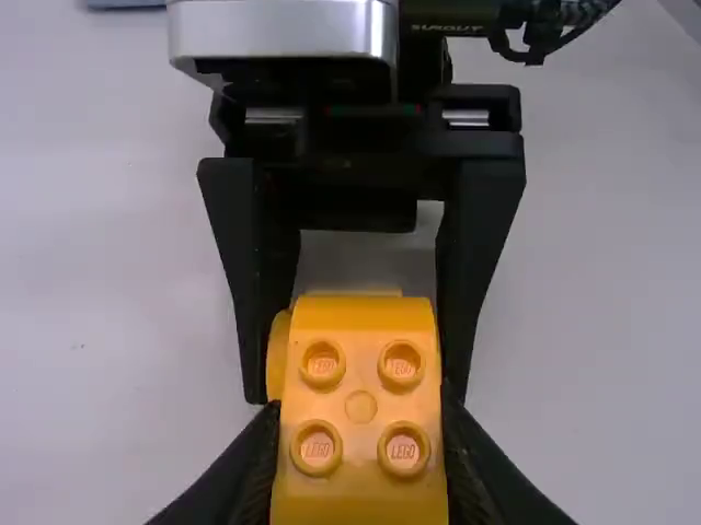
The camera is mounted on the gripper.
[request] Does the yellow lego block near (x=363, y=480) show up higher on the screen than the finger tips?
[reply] no
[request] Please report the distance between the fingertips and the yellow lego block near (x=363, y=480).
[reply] 1.8 cm
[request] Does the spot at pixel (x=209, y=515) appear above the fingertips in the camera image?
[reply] no
